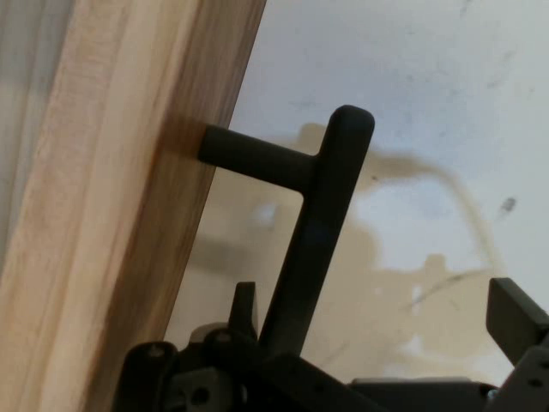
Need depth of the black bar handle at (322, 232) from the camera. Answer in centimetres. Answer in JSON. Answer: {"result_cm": 17}
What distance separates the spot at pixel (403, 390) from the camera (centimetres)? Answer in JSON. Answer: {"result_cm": 11}
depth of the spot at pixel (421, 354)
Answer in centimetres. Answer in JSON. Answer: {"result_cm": 25}
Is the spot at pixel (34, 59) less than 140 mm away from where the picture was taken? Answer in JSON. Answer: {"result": false}
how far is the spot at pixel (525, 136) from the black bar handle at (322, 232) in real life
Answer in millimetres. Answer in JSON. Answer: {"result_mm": 128}
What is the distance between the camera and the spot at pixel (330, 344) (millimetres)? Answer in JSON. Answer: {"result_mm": 251}
